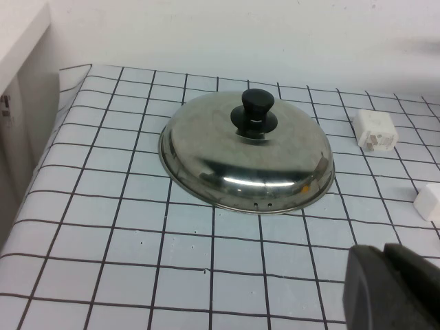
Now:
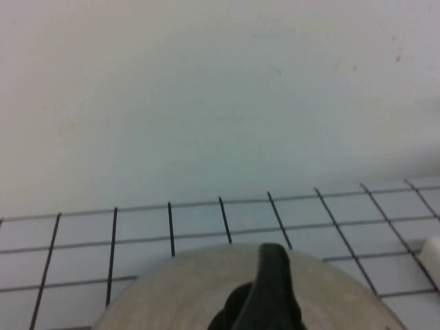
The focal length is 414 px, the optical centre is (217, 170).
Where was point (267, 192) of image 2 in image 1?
[277, 82]
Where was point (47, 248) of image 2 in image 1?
[149, 83]
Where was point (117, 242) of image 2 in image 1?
[186, 87]
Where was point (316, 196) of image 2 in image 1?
[307, 89]
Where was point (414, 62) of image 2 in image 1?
[383, 12]
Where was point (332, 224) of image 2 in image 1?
[311, 102]
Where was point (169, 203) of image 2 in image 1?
[217, 76]
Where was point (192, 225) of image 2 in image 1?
[229, 88]
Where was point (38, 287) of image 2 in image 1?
[146, 97]
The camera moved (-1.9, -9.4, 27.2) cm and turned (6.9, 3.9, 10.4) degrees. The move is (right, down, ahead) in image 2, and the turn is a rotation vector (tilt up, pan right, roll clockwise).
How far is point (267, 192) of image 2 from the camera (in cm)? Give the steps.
In image 1: (277, 82)
Lens distortion: small
With the camera's turn undone = (277, 82) rotated by (-6.9, -3.9, -10.4) degrees = (236, 127)
Parallax in y = 127 − 192 = -65 px
Pixels from centre = 127 − 170 = -43 px
Depth = (focal length × move down − pixels from centre × move ahead) / parallax = (414 × (-9.4) − (-43) × 27.2) / (-65) = (-3891.6 − (-1169.6)) / (-65) = -2722 / (-65) = 41.9 cm
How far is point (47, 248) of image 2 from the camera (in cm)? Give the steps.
In image 1: (149, 83)
Lens distortion: small
With the camera's turn undone = (149, 83) rotated by (-6.9, -3.9, -10.4) degrees = (111, 149)
Parallax in y = 149 − 248 = -99 px
Pixels from centre = 149 − 170 = -21 px
Depth = (focal length × move down − pixels from centre × move ahead) / parallax = (414 × (-9.4) − (-21) × 27.2) / (-99) = (-3891.6 − (-571.2)) / (-99) = -3320.4 / (-99) = 33.5 cm
